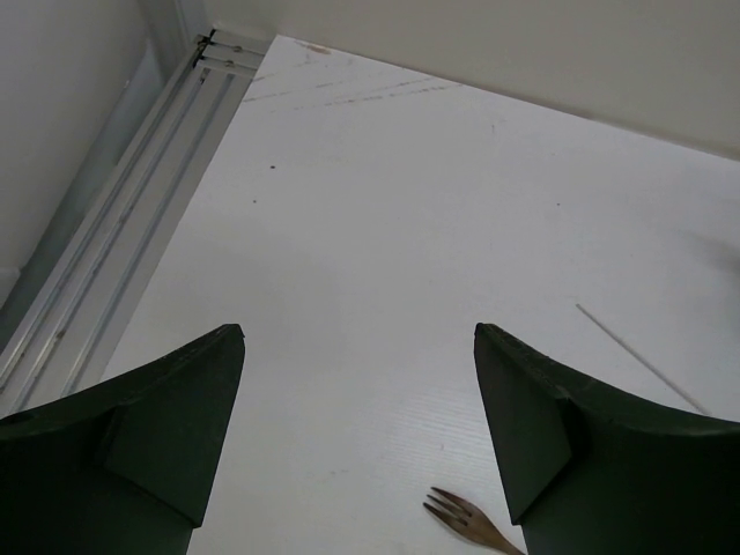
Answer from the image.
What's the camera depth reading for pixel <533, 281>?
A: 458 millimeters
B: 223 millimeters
A
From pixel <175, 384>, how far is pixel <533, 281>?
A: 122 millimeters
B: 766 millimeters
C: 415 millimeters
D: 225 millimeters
C
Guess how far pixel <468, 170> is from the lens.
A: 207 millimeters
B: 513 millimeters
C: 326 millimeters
B
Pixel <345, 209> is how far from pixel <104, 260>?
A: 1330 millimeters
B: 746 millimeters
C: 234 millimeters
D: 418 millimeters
C
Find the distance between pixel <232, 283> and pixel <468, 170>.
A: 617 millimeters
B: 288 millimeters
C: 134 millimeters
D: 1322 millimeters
B
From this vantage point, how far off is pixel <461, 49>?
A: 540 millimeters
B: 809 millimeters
A
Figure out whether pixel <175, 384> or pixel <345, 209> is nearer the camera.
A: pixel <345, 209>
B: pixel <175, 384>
B
